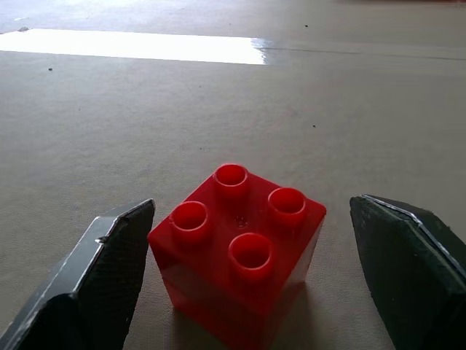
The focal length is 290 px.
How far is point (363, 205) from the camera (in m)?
0.09
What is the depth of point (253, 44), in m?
0.24
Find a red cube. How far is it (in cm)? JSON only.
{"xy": [239, 251], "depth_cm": 6.9}
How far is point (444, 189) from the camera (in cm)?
11.9
